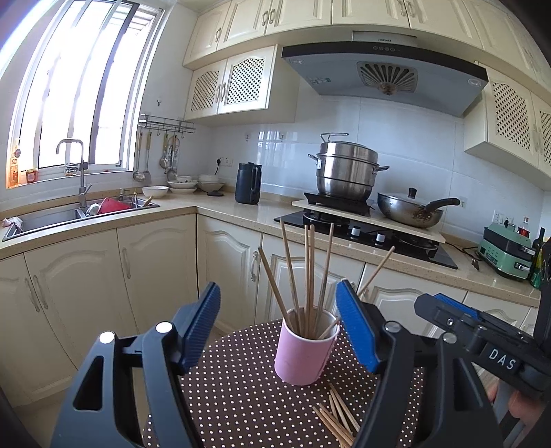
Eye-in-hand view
Is the round brown polka-dot table at 240,396 farther from the camera than the steel pot at 346,172, or is it the other way around? Reply in plain English.
Answer:
The more distant is the steel pot.
Quick one: depth of the pink cup at 305,348? Reply in plain English.
Answer:
That's 23.6 cm.
Say whether point 186,110 sits closer to the lens than the wok at 411,208 does.
Answer:
No.
